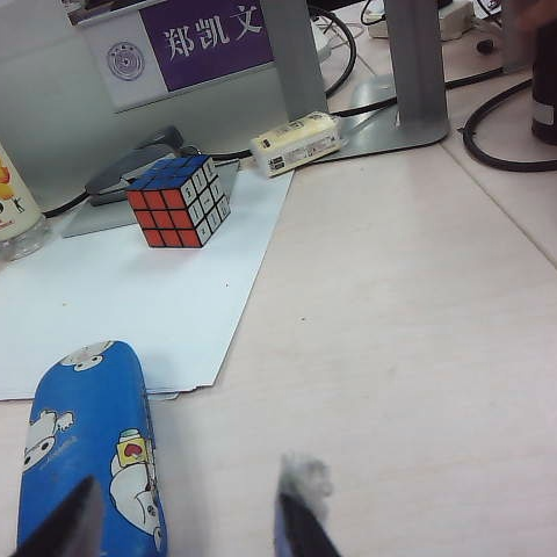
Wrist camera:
**the cube located at (179, 203) how wide
Report lengths in inches. Round it.**
3

**Which is closest to the camera between the cube located at (179, 203) and the blue case located at (88, 426)?**
blue case

